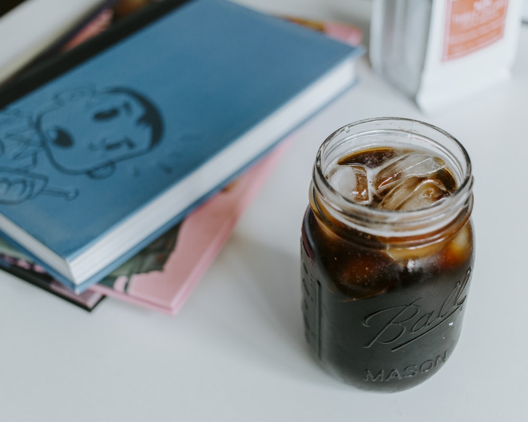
the dark brown liquid est. width:
85 mm
the glass jar rim span across:
70 mm
the mason jar length estimate:
129 mm
the mason jar width across:
81 mm
nearer of the pink book at (187, 247) and the glass jar rim:
the glass jar rim
line length the glass jar rim at (394, 217) to the pink book at (187, 247):
169 mm
